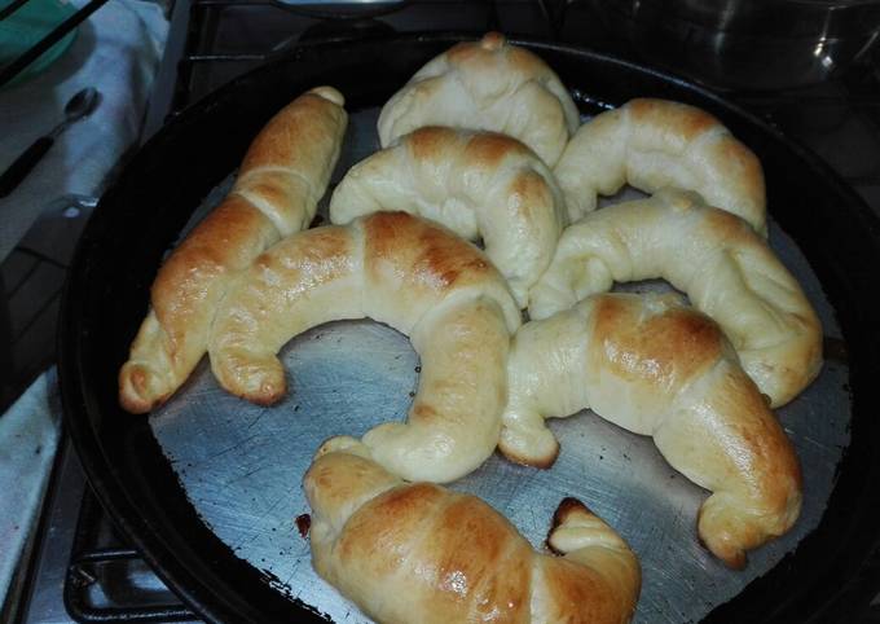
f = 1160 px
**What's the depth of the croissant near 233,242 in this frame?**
45.5 cm

